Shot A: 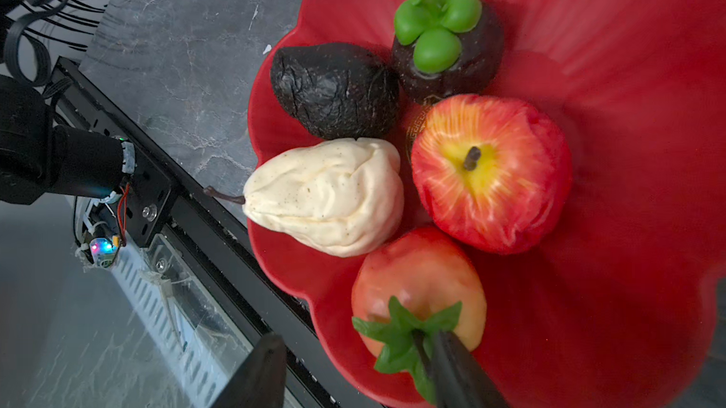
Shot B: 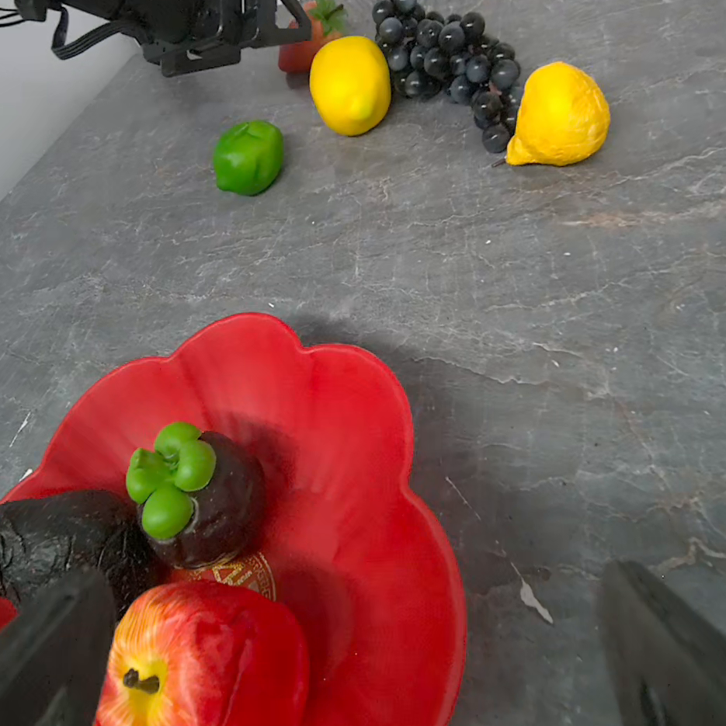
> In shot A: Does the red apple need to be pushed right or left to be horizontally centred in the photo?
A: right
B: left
B
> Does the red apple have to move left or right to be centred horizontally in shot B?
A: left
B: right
B
